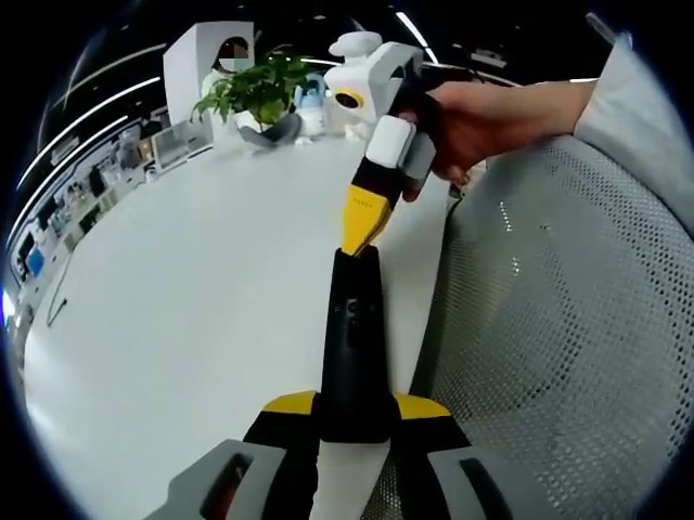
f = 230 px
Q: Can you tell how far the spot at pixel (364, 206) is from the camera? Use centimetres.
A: approximately 13.5cm
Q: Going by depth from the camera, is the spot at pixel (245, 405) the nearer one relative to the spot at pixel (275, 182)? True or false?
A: true
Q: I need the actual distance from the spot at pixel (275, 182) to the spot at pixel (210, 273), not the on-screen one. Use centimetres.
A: approximately 20.9cm
